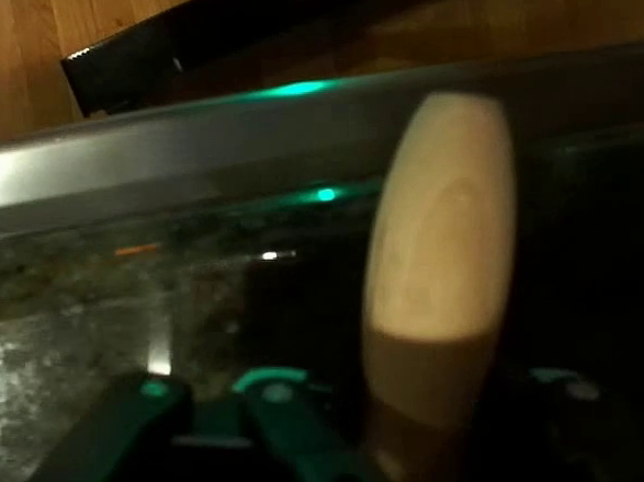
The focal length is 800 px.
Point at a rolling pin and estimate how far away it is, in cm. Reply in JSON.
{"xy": [445, 214], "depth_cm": 12.8}
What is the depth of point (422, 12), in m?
1.084
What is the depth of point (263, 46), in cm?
108.8
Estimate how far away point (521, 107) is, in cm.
20.1
